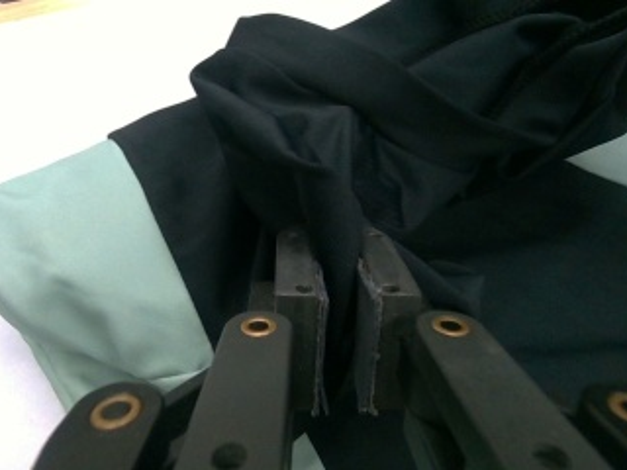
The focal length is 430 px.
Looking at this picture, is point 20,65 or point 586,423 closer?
point 586,423

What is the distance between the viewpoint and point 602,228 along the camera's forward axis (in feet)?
0.702

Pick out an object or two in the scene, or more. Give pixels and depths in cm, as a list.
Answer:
- black garment (457, 147): 16.0 cm

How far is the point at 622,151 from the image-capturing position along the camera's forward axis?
250mm

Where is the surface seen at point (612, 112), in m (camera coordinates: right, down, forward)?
(0.116, -0.048, 0.172)

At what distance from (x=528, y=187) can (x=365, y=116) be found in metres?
0.117

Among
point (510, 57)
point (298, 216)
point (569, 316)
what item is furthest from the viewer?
point (569, 316)

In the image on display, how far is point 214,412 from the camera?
2.04 inches

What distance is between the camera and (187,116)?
0.181 m

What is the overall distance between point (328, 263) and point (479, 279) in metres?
0.115

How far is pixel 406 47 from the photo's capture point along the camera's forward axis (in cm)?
17.5

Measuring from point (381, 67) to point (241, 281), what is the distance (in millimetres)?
88

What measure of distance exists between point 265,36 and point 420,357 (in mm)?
125

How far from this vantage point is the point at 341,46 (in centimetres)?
14.0

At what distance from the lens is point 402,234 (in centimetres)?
16.1

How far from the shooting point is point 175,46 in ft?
0.961

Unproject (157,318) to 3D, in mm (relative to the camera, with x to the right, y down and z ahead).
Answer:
(-51, 27, 135)
